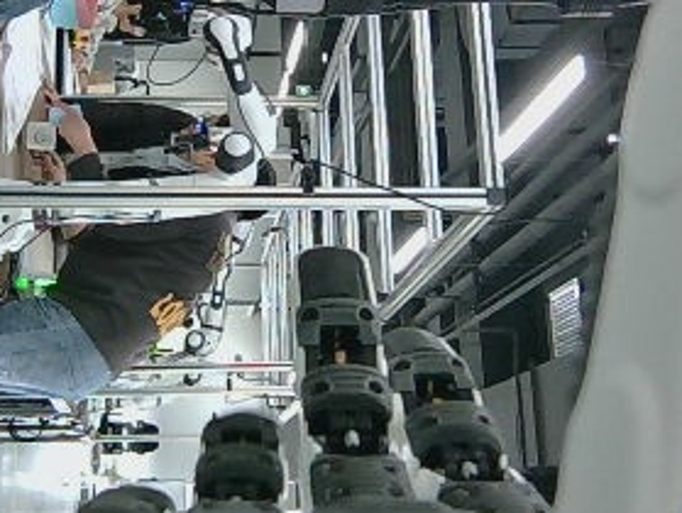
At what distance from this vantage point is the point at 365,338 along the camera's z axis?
232 mm

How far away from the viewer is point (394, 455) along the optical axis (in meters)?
0.207

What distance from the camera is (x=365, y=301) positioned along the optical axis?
24.5 centimetres

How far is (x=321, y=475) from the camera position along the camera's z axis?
0.202 m

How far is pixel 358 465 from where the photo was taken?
0.199m

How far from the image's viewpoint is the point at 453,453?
21.0 centimetres
